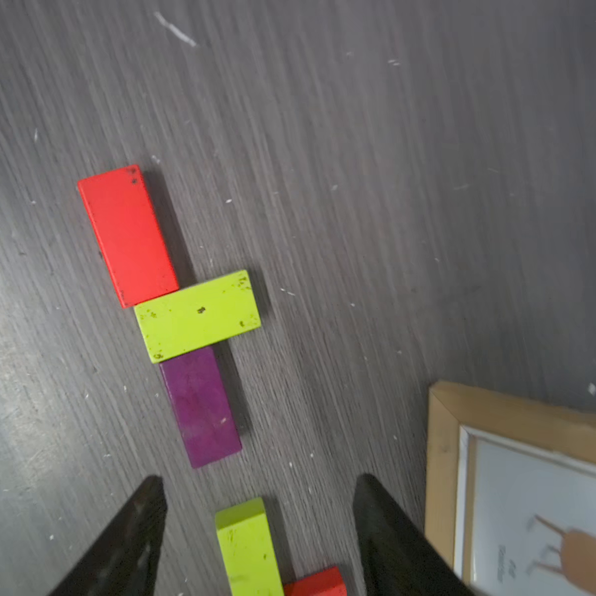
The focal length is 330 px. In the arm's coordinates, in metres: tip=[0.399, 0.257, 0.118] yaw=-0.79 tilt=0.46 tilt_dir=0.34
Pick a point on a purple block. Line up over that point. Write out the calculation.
Purple block: pixel (191, 373)
Spot straight below the gripper: (230, 385)
Offset right in the picture ≈ -0.022 m
Offset up in the picture ≈ 0.011 m
Picture right, in the arm's axes = (cos(yaw), sin(yaw)) = (cos(-0.79), sin(-0.79)) = (0.704, -0.710)
Picture up, in the arm's axes = (-sin(yaw), cos(yaw)) = (0.710, 0.704)
Move = offset right · picture right + offset up · picture up = -0.022 · (0.704, -0.710) + 0.011 · (0.710, 0.704) = (-0.008, 0.023) m
Goal = tip + move = (0.399, 0.257) + (-0.008, 0.023) = (0.391, 0.280) m
Distance to move = √((-0.008)² + 0.023²) = 0.024 m
Lined up to begin with (within 0.02 m)? 0.024 ≥ 0.02, so no
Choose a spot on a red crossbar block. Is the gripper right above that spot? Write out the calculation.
Red crossbar block: pixel (115, 197)
Spot straight below the gripper: (230, 385)
Offset right in the picture ≈ -0.058 m
Offset up in the picture ≈ 0.093 m
Picture right, in the arm's axes = (cos(yaw), sin(yaw)) = (cos(-0.79), sin(-0.79)) = (0.704, -0.710)
Picture up, in the arm's axes = (-sin(yaw), cos(yaw)) = (0.710, 0.704)
Move = offset right · picture right + offset up · picture up = -0.058 · (0.704, -0.710) + 0.093 · (0.710, 0.704) = (0.025, 0.107) m
Goal = tip + move = (0.399, 0.257) + (0.025, 0.107) = (0.424, 0.364) m
Distance to move = √(0.025² + 0.107²) = 0.110 m
Lined up (within 0.02 m)? 0.110 ≥ 0.02, so no
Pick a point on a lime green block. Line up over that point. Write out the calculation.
Lime green block: pixel (205, 313)
Spot straight below the gripper: (230, 385)
Offset right in the picture ≈ -0.015 m
Offset up in the picture ≈ 0.040 m
Picture right, in the arm's axes = (cos(yaw), sin(yaw)) = (cos(-0.79), sin(-0.79)) = (0.704, -0.710)
Picture up, in the arm's axes = (-sin(yaw), cos(yaw)) = (0.710, 0.704)
Move = offset right · picture right + offset up · picture up = -0.015 · (0.704, -0.710) + 0.040 · (0.710, 0.704) = (0.018, 0.039) m
Goal = tip + move = (0.399, 0.257) + (0.018, 0.039) = (0.417, 0.296) m
Distance to move = √(0.018² + 0.039²) = 0.043 m
Lined up to begin with (within 0.02 m)? 0.043 ≥ 0.02, so no
